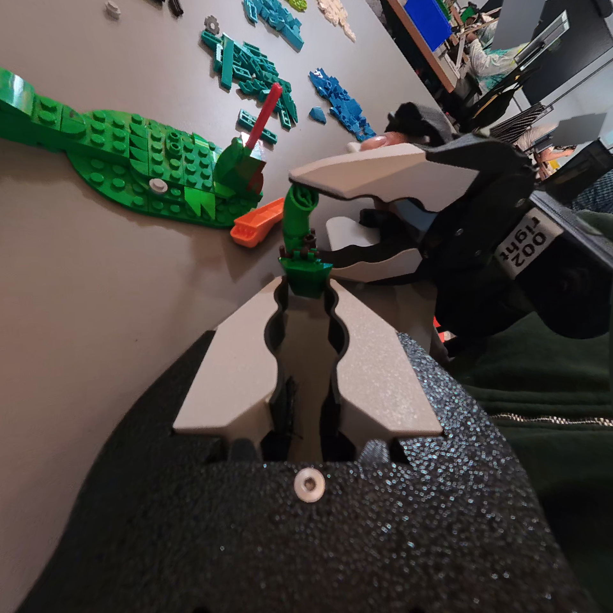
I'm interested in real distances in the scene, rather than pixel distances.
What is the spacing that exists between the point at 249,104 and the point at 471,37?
3.322m

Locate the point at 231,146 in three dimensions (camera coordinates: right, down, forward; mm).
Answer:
(-42, -89, 144)

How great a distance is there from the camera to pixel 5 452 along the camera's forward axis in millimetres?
79

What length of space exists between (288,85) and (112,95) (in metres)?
0.166

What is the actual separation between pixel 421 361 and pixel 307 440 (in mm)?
87

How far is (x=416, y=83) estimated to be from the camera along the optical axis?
63.2 cm

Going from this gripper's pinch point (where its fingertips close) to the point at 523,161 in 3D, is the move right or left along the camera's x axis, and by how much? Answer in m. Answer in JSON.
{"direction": "right", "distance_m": 0.121}

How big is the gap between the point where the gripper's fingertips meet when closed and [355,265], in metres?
0.034

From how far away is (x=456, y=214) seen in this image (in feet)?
0.529

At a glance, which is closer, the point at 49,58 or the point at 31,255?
the point at 31,255

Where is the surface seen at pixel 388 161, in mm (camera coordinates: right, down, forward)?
(38, -68, 121)

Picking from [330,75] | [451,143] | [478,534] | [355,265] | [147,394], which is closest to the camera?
[478,534]

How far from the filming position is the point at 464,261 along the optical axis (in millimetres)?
194

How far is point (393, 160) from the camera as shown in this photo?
12.1 cm

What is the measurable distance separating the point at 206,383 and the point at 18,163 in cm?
12.7

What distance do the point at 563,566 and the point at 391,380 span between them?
44mm

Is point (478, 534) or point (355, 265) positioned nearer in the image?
point (478, 534)

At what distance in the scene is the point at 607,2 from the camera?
3291 mm

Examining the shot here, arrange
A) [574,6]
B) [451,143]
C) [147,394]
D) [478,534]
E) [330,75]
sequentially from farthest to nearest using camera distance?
[574,6], [330,75], [451,143], [147,394], [478,534]

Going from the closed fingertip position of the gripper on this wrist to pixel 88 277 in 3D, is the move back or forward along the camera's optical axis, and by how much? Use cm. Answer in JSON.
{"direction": "back", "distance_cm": 4.5}

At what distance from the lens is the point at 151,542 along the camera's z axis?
1.67 inches

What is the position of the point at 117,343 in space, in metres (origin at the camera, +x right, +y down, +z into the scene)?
(-0.078, 0.015, 0.106)

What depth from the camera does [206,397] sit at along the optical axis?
2.77 inches

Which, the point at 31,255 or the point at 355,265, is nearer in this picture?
the point at 31,255

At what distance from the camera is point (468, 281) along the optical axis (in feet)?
0.929

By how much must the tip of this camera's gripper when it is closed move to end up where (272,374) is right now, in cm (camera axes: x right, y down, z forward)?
(-1.0, 3.6, -7.4)
